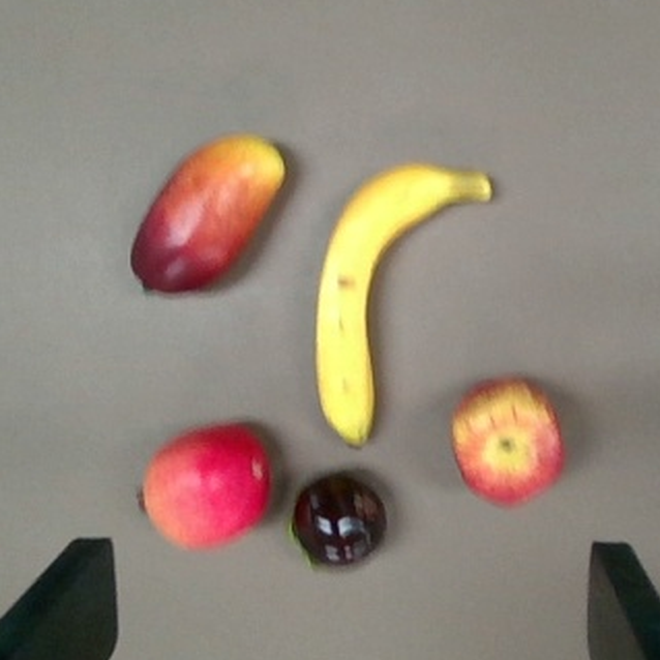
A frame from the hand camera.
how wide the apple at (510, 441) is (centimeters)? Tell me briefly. Around 6.4 cm, I'd say.
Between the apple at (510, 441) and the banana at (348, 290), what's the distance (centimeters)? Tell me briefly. 13.4 cm or so.
